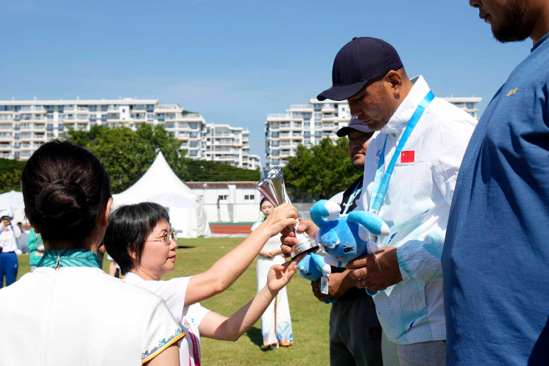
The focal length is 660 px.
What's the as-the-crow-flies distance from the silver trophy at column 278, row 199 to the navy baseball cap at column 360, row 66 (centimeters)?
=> Around 44.6 cm.
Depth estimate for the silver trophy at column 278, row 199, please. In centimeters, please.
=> Around 191.2 cm.
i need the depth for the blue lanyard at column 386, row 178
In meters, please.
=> Around 1.795 m.
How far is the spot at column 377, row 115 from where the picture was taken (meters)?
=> Around 1.883 m.
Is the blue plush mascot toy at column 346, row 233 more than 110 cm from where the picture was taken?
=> Yes.
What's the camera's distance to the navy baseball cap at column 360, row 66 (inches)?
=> Around 72.6 in.
